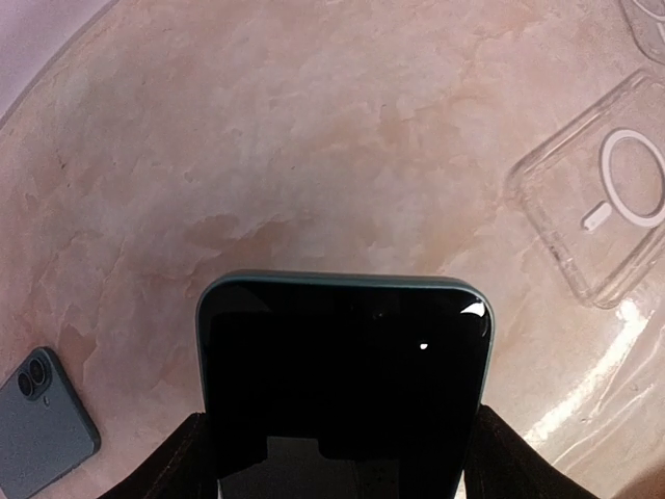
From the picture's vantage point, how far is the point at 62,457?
0.504 ft

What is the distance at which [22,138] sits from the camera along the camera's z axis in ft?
0.618

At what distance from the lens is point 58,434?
0.155 m

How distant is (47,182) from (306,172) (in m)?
0.170

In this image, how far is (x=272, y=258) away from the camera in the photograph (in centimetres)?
16.2

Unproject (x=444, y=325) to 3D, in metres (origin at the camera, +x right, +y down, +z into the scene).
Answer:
(0.025, 0.017, 0.079)

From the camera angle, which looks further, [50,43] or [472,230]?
[50,43]

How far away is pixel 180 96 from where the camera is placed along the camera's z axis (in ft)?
0.580

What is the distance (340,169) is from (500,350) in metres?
0.109

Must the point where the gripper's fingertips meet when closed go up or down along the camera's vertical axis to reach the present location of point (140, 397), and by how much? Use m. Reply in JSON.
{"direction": "down", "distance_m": 0.025}

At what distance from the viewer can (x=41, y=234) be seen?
17.7 cm

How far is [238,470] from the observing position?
0.088 m

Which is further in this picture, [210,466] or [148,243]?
[148,243]

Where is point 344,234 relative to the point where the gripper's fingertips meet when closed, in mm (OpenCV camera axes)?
(4, -58, 66)

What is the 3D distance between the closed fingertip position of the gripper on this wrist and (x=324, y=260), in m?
0.080

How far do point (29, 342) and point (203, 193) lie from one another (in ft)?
0.505

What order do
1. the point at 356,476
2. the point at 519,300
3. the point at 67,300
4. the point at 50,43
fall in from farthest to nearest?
the point at 50,43 → the point at 67,300 → the point at 519,300 → the point at 356,476

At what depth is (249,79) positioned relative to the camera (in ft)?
0.569

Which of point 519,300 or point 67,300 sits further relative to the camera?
point 67,300

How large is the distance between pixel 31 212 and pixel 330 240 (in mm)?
195

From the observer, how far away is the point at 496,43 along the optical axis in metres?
0.165

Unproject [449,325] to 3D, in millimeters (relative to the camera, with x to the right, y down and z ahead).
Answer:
(26, 17, 79)

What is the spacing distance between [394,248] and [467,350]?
0.082 m

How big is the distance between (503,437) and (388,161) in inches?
4.88

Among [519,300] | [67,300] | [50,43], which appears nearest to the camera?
[519,300]

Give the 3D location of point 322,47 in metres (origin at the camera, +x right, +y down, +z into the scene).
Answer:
(-0.006, -0.106, 0.172)

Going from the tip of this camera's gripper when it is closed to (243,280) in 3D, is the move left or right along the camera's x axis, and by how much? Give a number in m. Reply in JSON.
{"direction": "left", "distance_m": 0.021}
